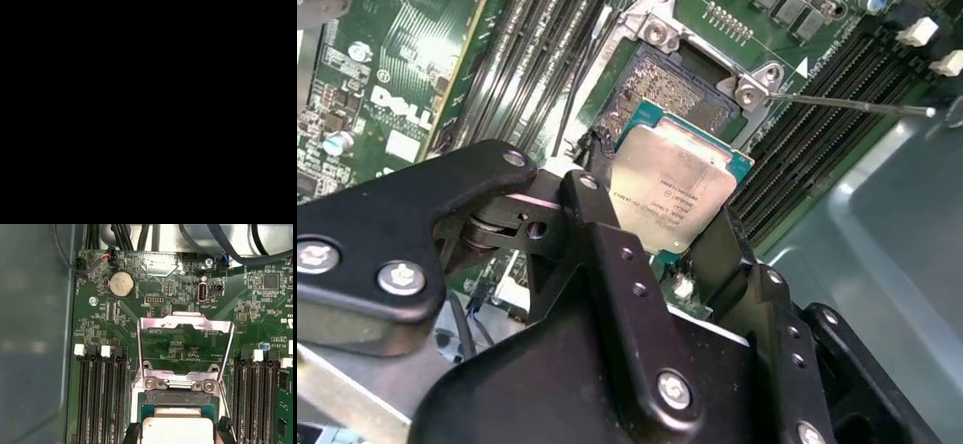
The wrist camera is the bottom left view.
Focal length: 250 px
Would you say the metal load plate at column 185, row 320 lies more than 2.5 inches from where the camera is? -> Yes.
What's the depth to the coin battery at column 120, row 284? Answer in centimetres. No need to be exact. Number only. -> 20
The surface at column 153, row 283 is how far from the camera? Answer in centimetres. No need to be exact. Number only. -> 20
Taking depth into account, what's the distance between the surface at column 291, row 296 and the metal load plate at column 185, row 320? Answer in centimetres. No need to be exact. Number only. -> 11
